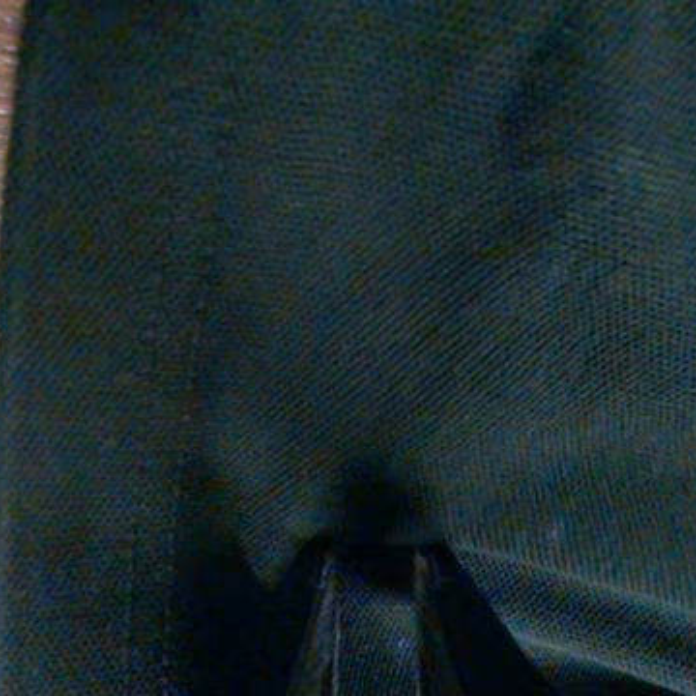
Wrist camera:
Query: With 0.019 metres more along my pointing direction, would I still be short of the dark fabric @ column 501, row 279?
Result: nope
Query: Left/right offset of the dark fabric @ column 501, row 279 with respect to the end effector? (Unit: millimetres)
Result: right 17 millimetres
